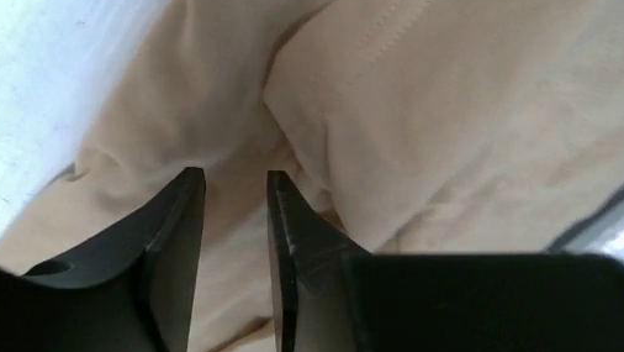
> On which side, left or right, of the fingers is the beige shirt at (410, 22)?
right
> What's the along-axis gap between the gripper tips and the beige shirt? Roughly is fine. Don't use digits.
three centimetres
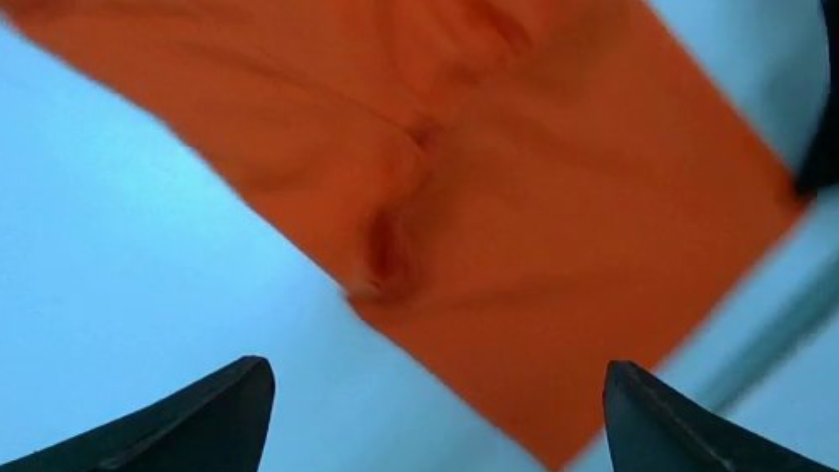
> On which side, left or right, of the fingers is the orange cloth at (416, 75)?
left
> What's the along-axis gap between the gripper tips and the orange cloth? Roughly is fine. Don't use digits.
twenty-four centimetres
